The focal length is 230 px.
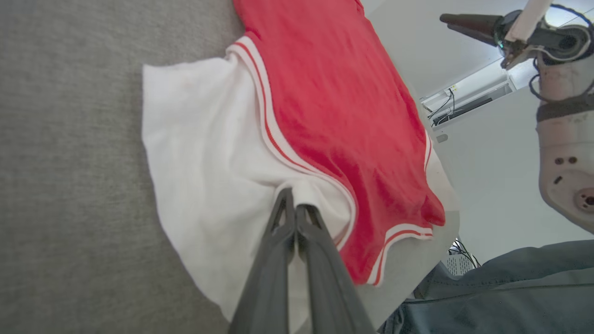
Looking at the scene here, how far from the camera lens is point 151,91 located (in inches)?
3.72

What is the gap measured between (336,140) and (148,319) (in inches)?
5.42

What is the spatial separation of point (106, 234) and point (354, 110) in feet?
0.63

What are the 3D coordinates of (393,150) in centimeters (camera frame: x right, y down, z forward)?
(10.6, -1.0, 24.5)

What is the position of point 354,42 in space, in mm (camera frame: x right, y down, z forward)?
(69, -137, 266)

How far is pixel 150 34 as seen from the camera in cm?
10.6

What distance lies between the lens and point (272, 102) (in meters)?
0.13

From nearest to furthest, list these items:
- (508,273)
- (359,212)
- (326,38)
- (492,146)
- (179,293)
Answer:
(179,293)
(359,212)
(326,38)
(508,273)
(492,146)

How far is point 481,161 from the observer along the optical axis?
115.7 centimetres

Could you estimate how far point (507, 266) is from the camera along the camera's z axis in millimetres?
501

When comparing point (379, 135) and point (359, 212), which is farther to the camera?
point (379, 135)

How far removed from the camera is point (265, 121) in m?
0.13

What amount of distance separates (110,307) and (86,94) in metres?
0.08

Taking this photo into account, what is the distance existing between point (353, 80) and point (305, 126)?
0.11m

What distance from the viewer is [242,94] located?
4.71 inches

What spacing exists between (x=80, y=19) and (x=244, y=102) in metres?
0.07

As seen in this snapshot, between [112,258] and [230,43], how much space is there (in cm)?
12.4

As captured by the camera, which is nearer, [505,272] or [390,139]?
[390,139]

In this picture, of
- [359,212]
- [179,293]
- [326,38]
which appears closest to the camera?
[179,293]

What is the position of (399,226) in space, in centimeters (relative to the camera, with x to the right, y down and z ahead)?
(9.8, 6.2, 21.3)

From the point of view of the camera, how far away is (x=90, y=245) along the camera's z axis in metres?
0.07

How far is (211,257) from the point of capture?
9.6cm

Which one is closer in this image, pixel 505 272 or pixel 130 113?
pixel 130 113
